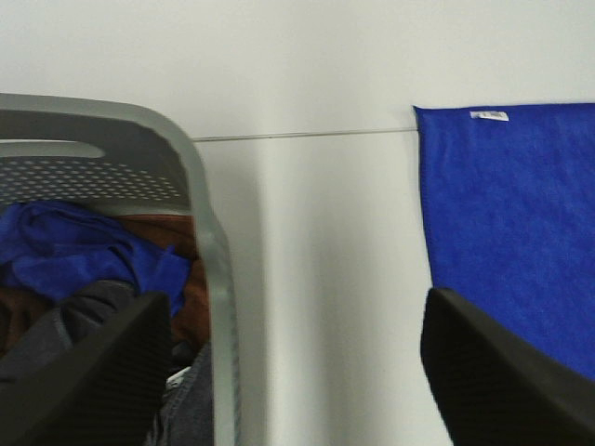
Estimate the distance from the fingertips to the grey cloth at (182, 423).
=> Looks like 241 mm.
Forward gap along the approach axis between gripper tips and the white tag at (484, 115)?
=> That'd be 343 mm.
What's the straight-line gap from fingertip to the brown cloth at (165, 231)?
=> 292 mm, roughly.
Should you shift left or right to be lined up with the white tag at (484, 115)?
=> I'm going with right.
